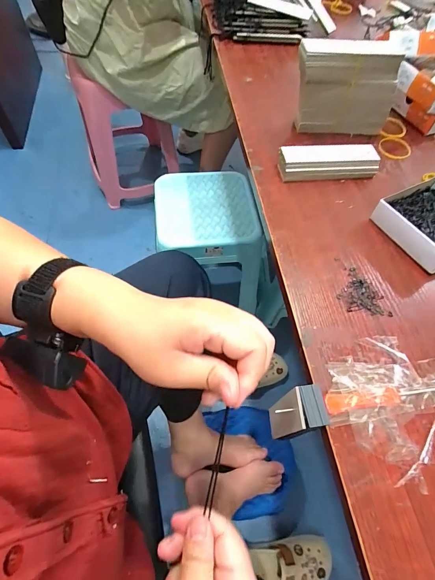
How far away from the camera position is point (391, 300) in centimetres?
32.0

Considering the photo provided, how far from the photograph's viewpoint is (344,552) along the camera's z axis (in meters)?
0.827

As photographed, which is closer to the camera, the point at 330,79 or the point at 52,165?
the point at 330,79

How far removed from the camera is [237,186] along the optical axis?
80.1 cm

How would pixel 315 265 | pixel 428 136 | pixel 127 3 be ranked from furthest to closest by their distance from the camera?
pixel 127 3
pixel 428 136
pixel 315 265

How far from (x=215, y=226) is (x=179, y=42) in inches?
23.44

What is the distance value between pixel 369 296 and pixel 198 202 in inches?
21.08

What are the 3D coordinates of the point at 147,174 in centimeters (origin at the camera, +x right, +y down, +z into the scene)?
(-37.5, -61.7, 165.5)

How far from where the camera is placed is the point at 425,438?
0.251 meters

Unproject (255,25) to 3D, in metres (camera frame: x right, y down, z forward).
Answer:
(0.074, -0.518, 0.607)

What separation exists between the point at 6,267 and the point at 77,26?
91.0 cm

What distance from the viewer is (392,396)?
0.865 feet

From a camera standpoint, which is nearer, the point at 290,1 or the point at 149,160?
the point at 290,1

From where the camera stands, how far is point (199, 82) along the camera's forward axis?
0.943 metres

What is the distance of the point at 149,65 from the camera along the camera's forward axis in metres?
0.879

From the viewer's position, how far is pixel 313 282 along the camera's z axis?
32.5cm

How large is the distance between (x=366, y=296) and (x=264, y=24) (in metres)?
0.598

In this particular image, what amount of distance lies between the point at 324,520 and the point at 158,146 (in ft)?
5.406

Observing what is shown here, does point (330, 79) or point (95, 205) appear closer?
point (330, 79)

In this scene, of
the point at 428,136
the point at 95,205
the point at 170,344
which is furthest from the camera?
the point at 95,205

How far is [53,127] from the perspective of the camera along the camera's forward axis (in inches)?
70.00

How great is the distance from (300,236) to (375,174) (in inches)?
6.61

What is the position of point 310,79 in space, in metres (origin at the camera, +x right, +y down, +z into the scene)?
(0.119, -0.270, 0.397)
